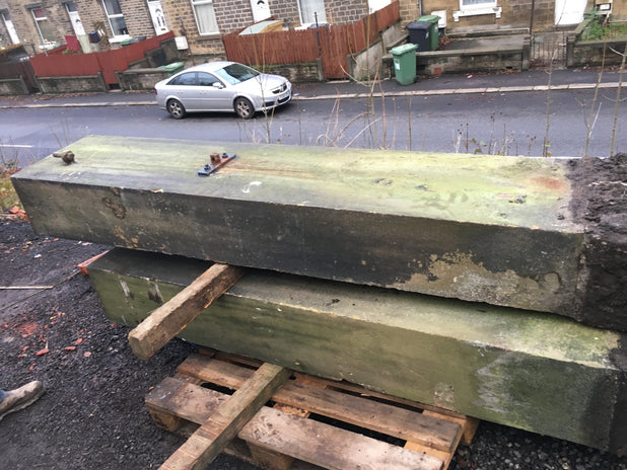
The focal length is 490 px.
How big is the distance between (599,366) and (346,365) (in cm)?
125

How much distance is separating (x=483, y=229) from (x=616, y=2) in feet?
48.6

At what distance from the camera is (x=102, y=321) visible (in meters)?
4.43

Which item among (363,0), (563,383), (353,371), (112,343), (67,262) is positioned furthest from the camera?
(363,0)

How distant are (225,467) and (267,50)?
14.3 metres

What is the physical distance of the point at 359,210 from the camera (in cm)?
244

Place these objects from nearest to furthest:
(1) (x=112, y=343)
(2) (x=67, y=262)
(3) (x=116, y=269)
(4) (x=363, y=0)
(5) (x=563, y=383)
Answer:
(5) (x=563, y=383)
(3) (x=116, y=269)
(1) (x=112, y=343)
(2) (x=67, y=262)
(4) (x=363, y=0)

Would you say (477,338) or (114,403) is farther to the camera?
(114,403)

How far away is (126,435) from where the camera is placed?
3.23 meters

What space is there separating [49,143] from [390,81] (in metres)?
9.02

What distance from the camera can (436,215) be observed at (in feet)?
7.59

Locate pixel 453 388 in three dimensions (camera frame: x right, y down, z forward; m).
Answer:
(0.71, 0.78, 2.48)

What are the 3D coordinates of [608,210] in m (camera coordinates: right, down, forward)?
(1.31, -0.11, 2.15)

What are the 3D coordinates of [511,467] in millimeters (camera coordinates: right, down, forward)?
(1072, 1259, 2625)

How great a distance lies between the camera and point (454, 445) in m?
2.48

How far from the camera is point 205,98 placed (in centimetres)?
1235

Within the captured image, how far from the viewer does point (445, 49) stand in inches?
573

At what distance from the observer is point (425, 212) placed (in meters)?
2.36

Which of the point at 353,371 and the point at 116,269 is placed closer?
the point at 353,371

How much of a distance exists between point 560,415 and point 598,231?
0.89 meters

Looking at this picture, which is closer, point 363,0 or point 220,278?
point 220,278

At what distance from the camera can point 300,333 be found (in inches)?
110

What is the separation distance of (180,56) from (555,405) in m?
20.6
